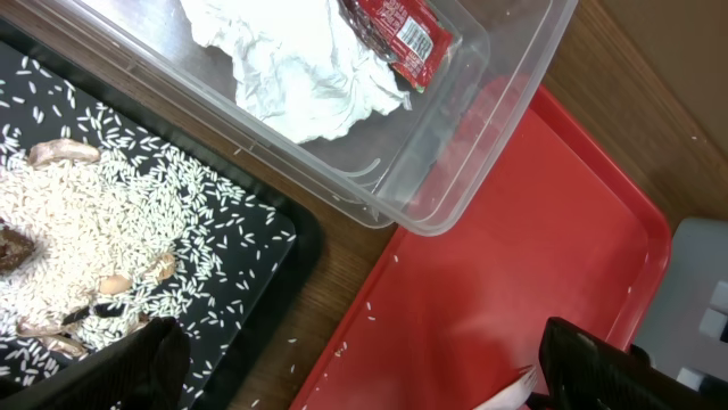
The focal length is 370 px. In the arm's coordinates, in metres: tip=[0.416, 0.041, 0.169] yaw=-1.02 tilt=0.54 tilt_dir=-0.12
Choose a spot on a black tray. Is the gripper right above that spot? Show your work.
Black tray: at (294, 255)
Where the gripper would land: (275, 242)
Gap right in the image ≈ 0.013 m
Gap up in the image ≈ -0.009 m
Image right, in the arm's axes = (cos(yaw), sin(yaw)) = (cos(-1.02), sin(-1.02)) = (0.523, -0.852)
Image up, in the arm's axes = (-sin(yaw), cos(yaw)) = (0.852, 0.523)
Move = gap right × image right + gap up × image up = 0.013 × (0.523, -0.852) + (-0.009) × (0.852, 0.523) = (-0.001, -0.016) m
New position = tip + move = (0.416, 0.041) + (-0.001, -0.016) = (0.415, 0.025) m
Length of the move = √((-0.001)² + (-0.016)²) = 0.016 m
Lined up (within 0.02 m)? 0.016 < 0.02, so yes
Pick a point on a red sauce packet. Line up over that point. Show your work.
Red sauce packet: at (418, 39)
Where the gripper would land: (275, 242)
Gap right in the image ≈ 0.100 m
Gap up in the image ≈ 0.149 m
Image right, in the arm's axes = (cos(yaw), sin(yaw)) = (cos(-1.02), sin(-1.02)) = (0.523, -0.852)
Image up, in the arm's axes = (-sin(yaw), cos(yaw)) = (0.852, 0.523)
Move = gap right × image right + gap up × image up = 0.100 × (0.523, -0.852) + 0.149 × (0.852, 0.523) = (0.179, -0.007) m
New position = tip + move = (0.416, 0.041) + (0.179, -0.007) = (0.595, 0.034) m
Length of the move = √(0.179² + (-0.007)²) = 0.179 m
Already lined up (within 0.02 m)? 0.179 ≥ 0.02, so no
